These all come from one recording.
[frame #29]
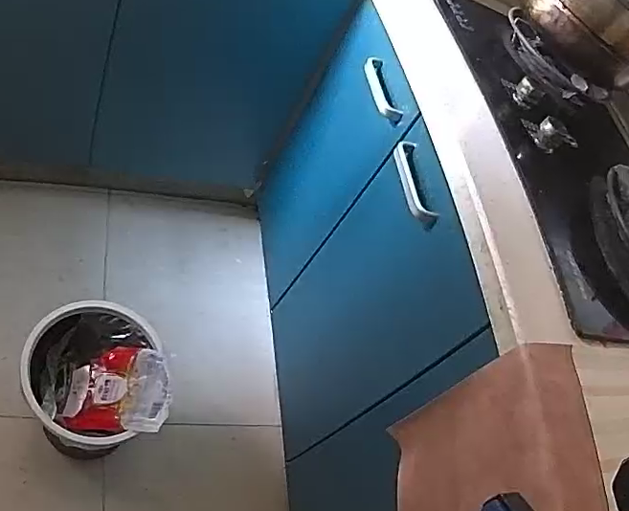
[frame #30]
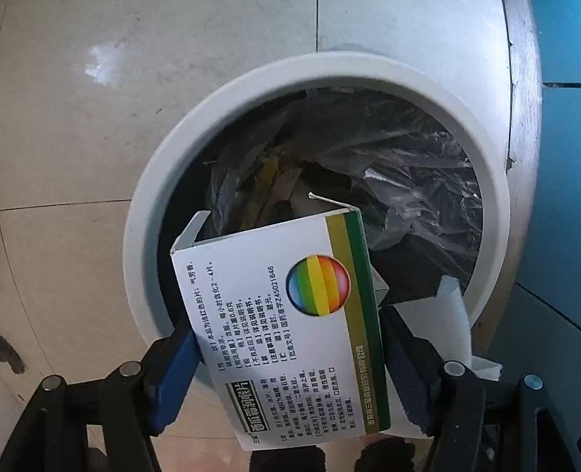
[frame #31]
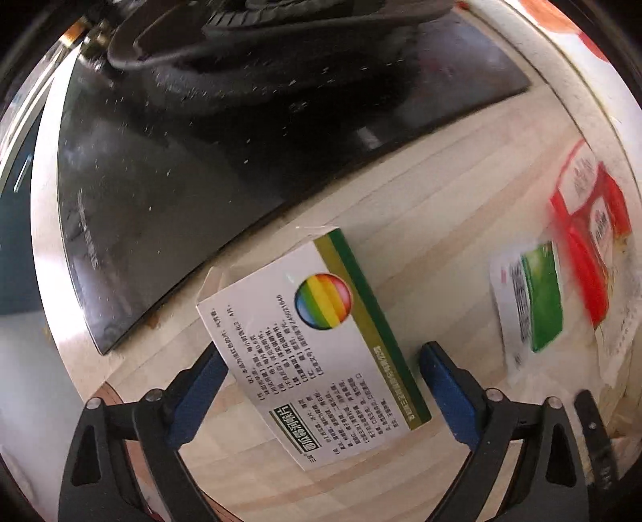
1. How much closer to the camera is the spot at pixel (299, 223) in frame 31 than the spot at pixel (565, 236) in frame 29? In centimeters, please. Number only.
60.7
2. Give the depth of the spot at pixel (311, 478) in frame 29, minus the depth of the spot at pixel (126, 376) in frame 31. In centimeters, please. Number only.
86.9
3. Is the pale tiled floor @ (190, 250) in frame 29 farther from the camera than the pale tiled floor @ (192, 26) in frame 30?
yep
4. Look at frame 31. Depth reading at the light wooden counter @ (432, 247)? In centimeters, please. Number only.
9.8
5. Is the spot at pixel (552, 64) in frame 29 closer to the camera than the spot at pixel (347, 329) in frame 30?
nope
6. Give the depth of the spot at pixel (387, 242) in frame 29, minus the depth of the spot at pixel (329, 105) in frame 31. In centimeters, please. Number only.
74.4
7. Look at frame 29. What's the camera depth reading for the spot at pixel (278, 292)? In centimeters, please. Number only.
122.6
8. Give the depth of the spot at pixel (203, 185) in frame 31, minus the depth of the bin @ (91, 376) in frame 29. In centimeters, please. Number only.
-80.0
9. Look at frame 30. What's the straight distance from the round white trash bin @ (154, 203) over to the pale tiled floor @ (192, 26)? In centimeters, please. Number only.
33.2
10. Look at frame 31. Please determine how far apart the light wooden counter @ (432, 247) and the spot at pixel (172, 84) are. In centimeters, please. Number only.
17.9
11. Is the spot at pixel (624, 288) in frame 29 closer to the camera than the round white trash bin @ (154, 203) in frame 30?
nope
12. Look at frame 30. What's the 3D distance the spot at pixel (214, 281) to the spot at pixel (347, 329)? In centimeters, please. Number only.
5.0
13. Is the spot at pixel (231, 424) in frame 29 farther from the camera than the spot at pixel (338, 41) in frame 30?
yep
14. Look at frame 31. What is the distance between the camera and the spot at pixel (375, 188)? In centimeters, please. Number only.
10.1
